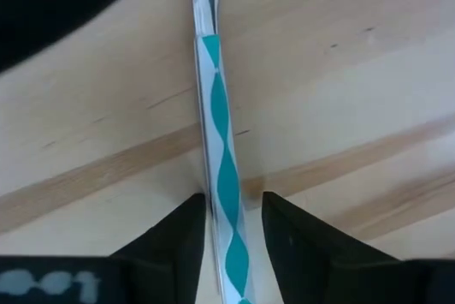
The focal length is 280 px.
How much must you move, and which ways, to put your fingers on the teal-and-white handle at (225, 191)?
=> Left 5 mm, then up 12 mm, then back 12 mm
